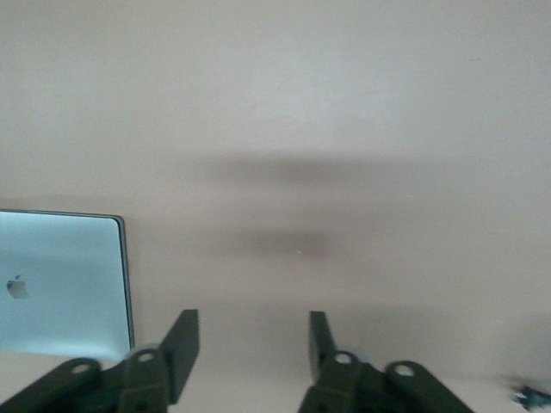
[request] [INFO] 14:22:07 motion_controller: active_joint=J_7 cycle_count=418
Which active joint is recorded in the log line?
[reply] The active joint is J_7.
[request] Depth estimate for pixel 218,98, please. Answer in millimetres. Number only.
[reply] 379
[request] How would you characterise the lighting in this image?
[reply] The lighting is soft and rather dim, with blurred reflections on the pale surface.
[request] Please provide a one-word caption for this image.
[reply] Gripper
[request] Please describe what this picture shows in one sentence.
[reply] Two black gripper fingers extend over a pale, mostly bare surface, with part of a silver Apple device at the left and a small dark object at the lower right edge.
